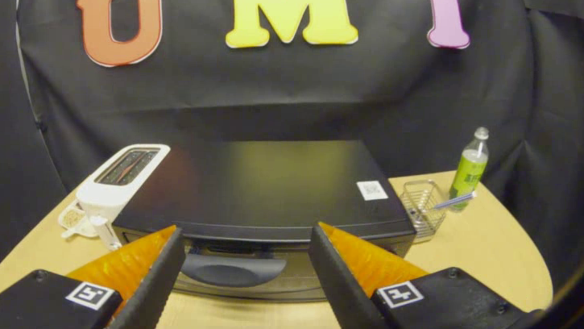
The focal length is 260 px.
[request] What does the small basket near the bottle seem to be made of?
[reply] Metal wire
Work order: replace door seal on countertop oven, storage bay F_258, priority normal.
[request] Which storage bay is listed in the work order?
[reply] The storage bay listed is F_258.
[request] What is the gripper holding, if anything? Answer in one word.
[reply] Nothing
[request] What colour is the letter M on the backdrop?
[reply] The letter M is yellow.
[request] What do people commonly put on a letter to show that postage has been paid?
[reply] A postage stamp
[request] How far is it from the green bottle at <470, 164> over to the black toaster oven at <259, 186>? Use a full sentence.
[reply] As the crow flies, the green bottle at <470, 164> to the black toaster oven at <259, 186> is 0.415 m.
